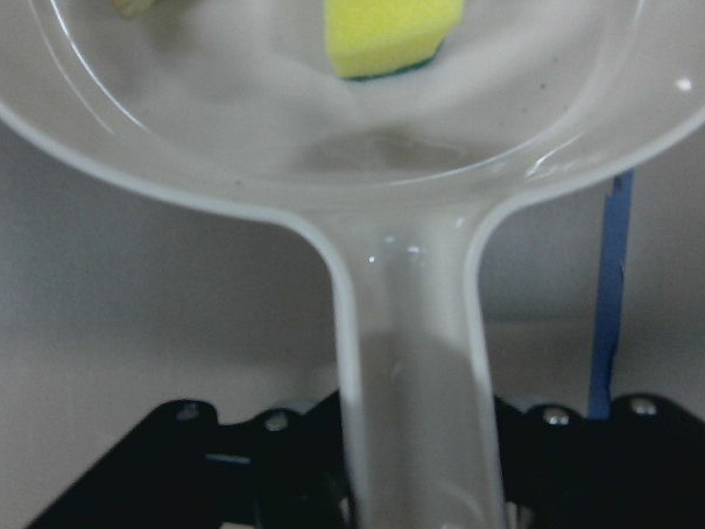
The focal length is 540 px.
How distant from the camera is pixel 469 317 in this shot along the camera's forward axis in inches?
4.82

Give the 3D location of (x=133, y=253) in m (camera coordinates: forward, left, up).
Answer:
(0.193, 0.078, 0.004)

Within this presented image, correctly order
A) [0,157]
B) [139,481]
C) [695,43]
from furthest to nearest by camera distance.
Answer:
[0,157] > [695,43] > [139,481]

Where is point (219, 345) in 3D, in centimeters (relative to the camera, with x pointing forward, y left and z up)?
(19.4, 4.8, -2.9)

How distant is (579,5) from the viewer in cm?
18.3

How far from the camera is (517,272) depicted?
0.652 ft

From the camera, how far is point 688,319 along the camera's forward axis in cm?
20.2

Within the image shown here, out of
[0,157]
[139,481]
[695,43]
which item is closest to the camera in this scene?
[139,481]

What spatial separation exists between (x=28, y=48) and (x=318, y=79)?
87 mm

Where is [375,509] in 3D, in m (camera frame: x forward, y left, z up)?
(0.106, -0.005, -0.048)

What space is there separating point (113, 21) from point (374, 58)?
0.087 metres

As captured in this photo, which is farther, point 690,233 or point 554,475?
point 690,233

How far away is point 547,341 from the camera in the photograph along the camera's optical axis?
200 millimetres

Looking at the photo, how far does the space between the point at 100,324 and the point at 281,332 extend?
0.064 meters

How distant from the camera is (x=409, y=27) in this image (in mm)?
170

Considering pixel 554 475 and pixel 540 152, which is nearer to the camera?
pixel 554 475

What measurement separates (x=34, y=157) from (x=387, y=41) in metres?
0.129

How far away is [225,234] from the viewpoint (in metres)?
0.194

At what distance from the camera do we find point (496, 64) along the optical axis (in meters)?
0.186

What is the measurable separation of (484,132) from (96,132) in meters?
0.124

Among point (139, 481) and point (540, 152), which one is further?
point (540, 152)

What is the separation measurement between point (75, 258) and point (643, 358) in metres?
0.212

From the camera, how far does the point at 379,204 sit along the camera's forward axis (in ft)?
0.480
